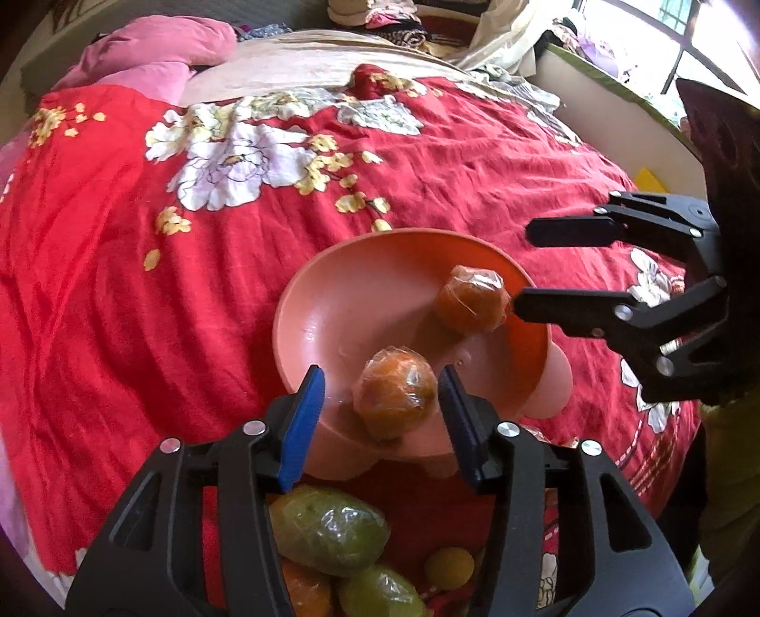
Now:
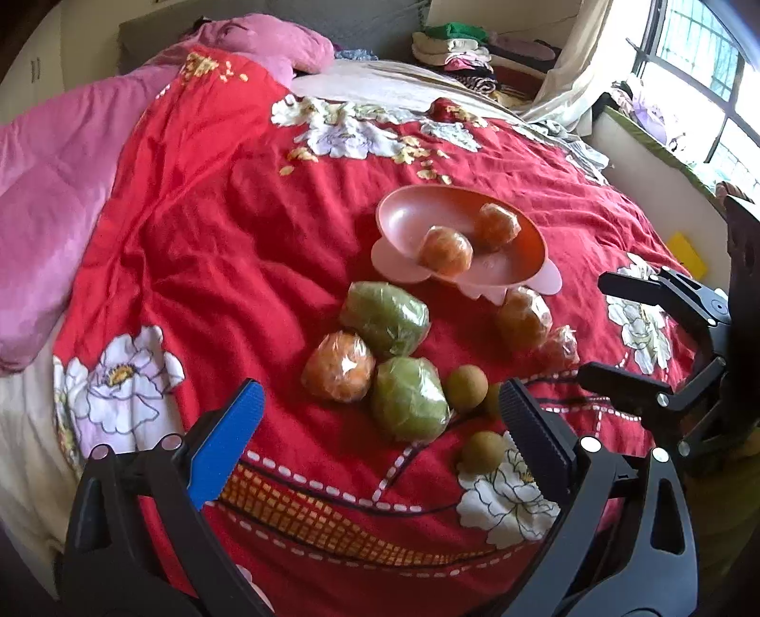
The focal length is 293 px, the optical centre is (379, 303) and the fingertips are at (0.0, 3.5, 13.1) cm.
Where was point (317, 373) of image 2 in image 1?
out of view
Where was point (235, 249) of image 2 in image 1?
[124, 425]
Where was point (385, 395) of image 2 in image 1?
out of view
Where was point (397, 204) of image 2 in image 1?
[309, 298]
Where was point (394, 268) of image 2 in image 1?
[325, 463]
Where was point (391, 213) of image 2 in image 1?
[301, 322]
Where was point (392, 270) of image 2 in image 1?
[322, 468]
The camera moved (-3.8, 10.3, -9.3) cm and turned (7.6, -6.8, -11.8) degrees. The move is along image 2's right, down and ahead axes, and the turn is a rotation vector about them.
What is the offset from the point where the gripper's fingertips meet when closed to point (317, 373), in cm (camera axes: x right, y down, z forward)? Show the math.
In image 1: out of view, so can't triangulate
Depth by eye ≈ 14.5 cm
Right of the camera ≈ -3.2 cm
Down from the camera ≈ 3.6 cm
From the fingertips = (right, down, depth) − fingertips = (-3.2, 3.6, 14.5) − (0.0, 3.5, 13.1) = (-3.2, 0.1, 1.4) cm
Between the fingers? maybe
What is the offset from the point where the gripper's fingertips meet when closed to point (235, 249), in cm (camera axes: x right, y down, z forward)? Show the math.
In image 1: (124, 425)
Lens distortion: too large to triangulate
Depth by eye ≈ 21.7 cm
Right of the camera ≈ -11.8 cm
Down from the camera ≈ -4.4 cm
From the fingertips = (right, down, depth) − fingertips = (-11.8, -4.4, 21.7) − (0.0, 3.5, 13.1) = (-11.8, -7.9, 8.6) cm
Between the fingers? no
